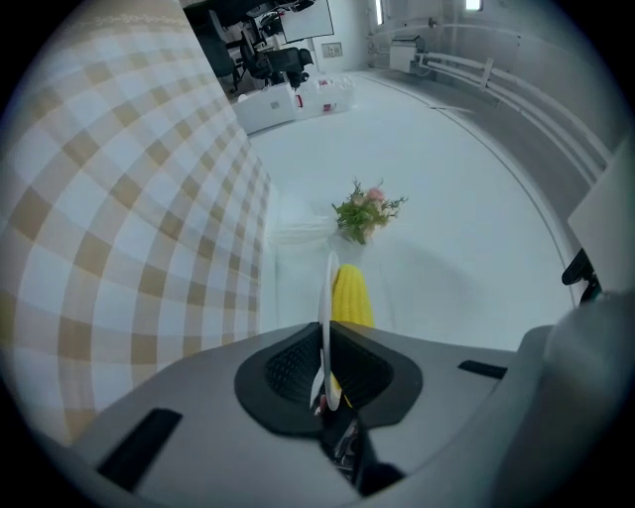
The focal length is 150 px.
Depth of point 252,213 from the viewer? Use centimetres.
36.7 centimetres
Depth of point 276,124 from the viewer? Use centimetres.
103.6 centimetres
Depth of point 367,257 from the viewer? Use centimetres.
43.9 centimetres
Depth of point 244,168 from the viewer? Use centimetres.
34.4 centimetres
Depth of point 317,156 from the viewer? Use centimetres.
70.8 centimetres
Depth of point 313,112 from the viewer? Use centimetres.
99.4 centimetres
